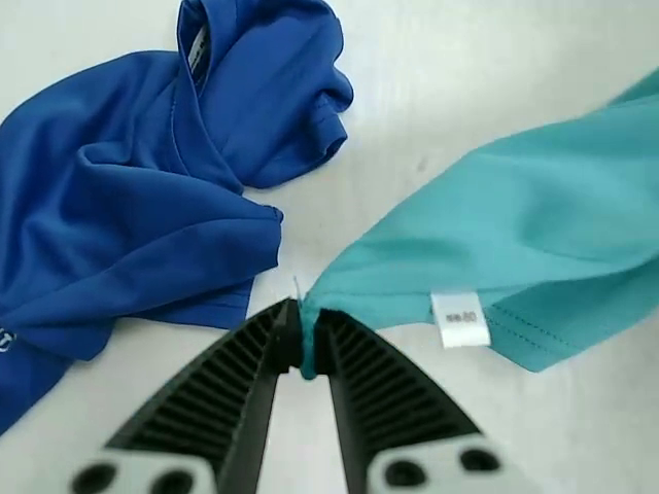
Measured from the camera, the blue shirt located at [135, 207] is two hundred eleven millimetres away.
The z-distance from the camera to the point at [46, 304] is two hundred seven millimetres.
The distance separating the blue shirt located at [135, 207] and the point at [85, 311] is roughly fifty-one millimetres.
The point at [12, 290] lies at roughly two hundred eight millimetres from the camera.
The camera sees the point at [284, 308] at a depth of one hundred thirty-two millimetres.
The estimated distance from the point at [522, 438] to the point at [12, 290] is two hundred thirty millimetres.
